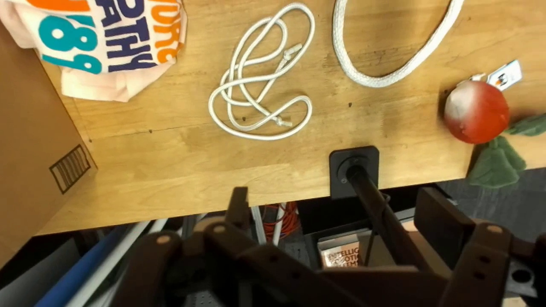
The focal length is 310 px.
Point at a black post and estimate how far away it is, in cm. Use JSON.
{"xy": [406, 255], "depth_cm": 31.4}
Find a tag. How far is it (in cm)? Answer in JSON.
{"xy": [506, 76], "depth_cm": 44.7}
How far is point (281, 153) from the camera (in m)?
0.478
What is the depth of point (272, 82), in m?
0.427
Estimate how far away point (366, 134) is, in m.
0.474
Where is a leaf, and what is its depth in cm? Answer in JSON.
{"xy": [493, 174], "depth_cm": 48.0}
